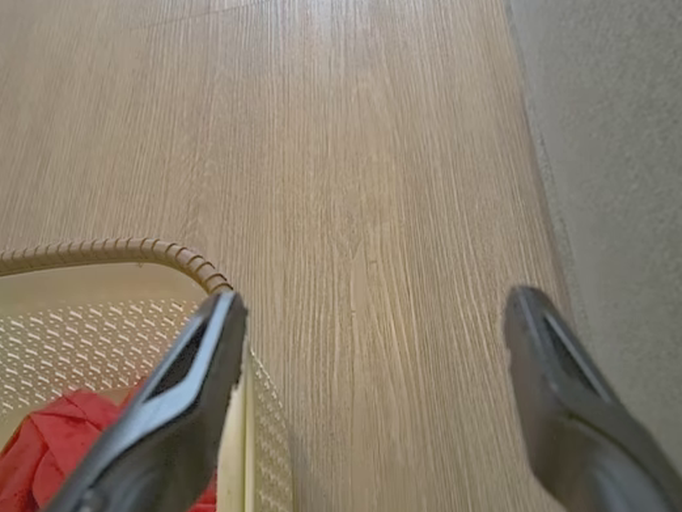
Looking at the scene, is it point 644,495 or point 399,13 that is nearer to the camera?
point 644,495

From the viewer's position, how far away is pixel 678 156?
165 millimetres

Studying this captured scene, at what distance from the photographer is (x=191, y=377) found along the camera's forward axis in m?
0.092

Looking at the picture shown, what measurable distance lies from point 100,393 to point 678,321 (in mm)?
335

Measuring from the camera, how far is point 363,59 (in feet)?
1.858

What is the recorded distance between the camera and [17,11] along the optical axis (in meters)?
0.719

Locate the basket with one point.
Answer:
[55,265]

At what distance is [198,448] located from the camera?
3.44 inches

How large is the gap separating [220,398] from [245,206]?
16.96 inches

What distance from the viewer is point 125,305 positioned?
0.340 metres

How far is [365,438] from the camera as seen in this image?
0.414 metres

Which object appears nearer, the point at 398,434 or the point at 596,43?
the point at 596,43

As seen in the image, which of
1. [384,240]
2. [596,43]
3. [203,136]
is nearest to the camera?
[596,43]

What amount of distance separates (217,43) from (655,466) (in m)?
0.605

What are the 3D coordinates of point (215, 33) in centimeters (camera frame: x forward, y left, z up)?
(62.3, 12.1, 21.4)

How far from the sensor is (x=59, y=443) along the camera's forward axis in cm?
38.0

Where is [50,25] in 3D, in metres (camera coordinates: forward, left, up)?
(0.690, 0.309, 0.245)

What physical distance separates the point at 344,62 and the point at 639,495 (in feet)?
1.758
